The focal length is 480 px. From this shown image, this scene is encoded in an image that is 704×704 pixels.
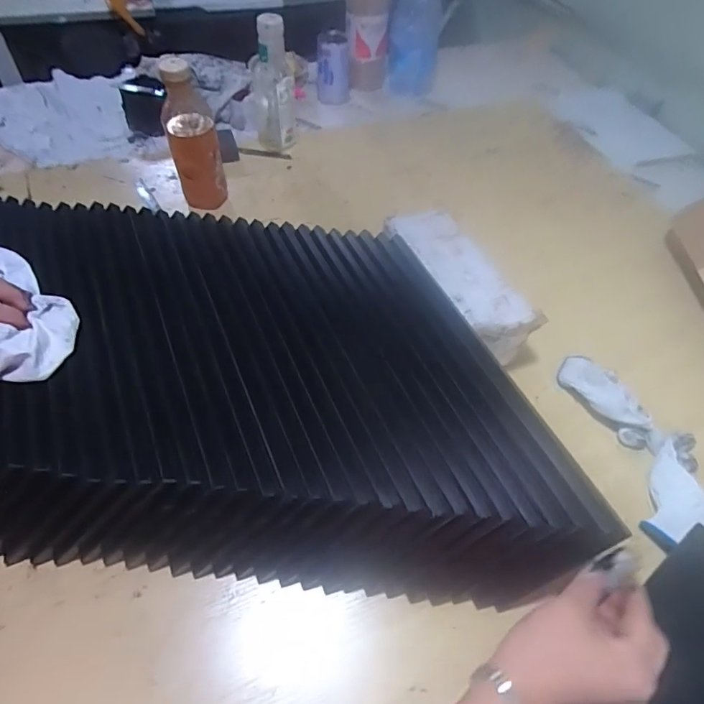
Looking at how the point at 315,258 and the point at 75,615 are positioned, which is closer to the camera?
the point at 75,615

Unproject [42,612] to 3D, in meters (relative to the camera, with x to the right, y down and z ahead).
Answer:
(-0.277, 0.233, 0.426)

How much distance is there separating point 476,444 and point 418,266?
23.8 centimetres

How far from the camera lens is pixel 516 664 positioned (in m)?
0.315

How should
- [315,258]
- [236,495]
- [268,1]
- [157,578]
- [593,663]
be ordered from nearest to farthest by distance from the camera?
[593,663], [236,495], [157,578], [315,258], [268,1]

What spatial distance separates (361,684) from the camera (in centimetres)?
40.9

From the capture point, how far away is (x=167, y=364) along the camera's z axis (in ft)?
1.628

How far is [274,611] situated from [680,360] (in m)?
0.608

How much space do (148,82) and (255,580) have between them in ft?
2.980

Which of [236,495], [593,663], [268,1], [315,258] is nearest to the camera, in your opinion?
[593,663]

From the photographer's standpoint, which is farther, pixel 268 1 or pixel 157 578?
pixel 268 1

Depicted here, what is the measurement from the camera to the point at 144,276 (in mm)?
564

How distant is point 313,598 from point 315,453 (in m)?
0.141

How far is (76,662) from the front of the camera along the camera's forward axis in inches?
16.02

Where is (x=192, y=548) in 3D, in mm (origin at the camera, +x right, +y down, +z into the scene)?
(-146, 180, 435)

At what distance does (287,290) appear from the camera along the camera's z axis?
0.545 m

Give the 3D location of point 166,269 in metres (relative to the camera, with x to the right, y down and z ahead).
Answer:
(-0.220, -0.098, 0.564)

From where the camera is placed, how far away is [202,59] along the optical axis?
0.989 meters

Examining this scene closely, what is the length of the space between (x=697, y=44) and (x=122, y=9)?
1.429 meters

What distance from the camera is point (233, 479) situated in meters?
0.406

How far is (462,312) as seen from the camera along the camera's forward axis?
1.752 ft

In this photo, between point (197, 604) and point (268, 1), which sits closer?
point (197, 604)

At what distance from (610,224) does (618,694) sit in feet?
2.406
